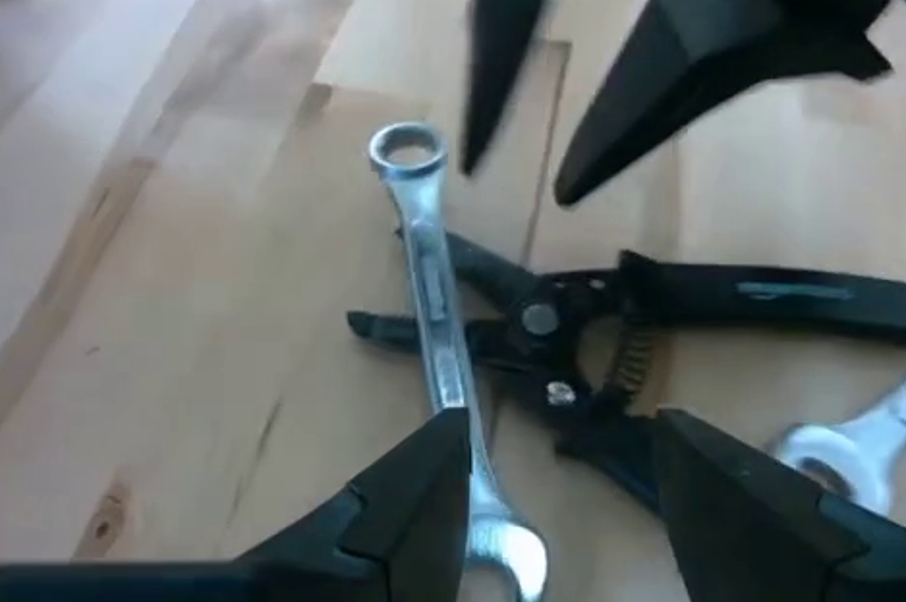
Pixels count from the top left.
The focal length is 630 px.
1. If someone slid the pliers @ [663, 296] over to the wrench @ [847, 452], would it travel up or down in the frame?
down
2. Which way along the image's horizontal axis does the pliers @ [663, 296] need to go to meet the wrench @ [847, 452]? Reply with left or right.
right
